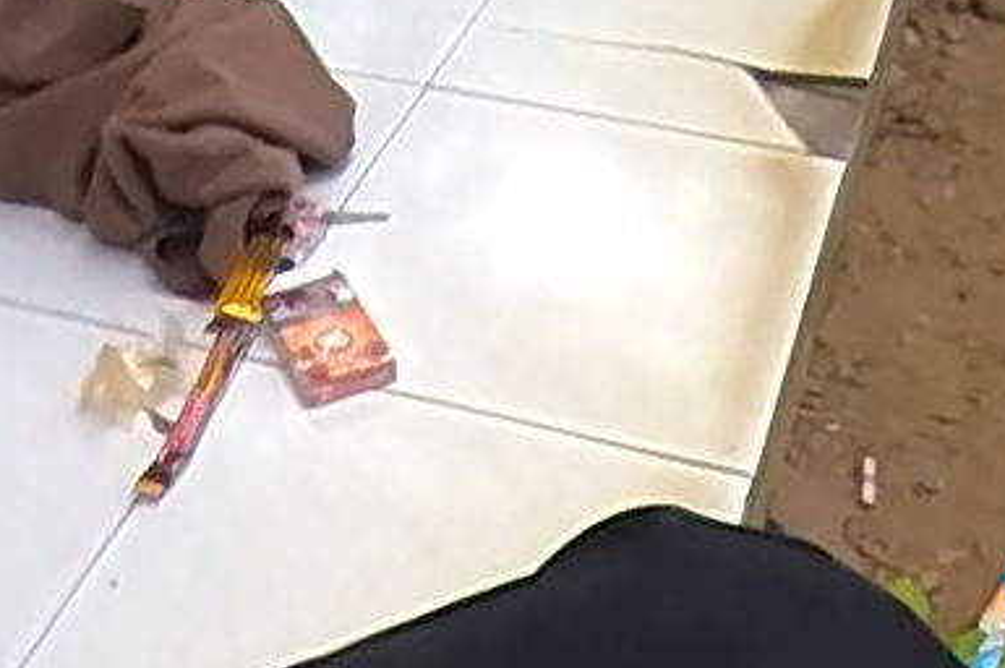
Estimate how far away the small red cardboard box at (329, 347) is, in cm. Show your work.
Edges: (298, 284), (357, 395)
Actual size ≈ 7.2 cm
Size in pixels = sqrt((357 - 298)^2 + (395 - 284)^2) = 126 px
Focal length ≈ 1480 px
Depth = focal length * actual size / size in pixels = 1480 * 7.2 / 126 = 84.6 cm
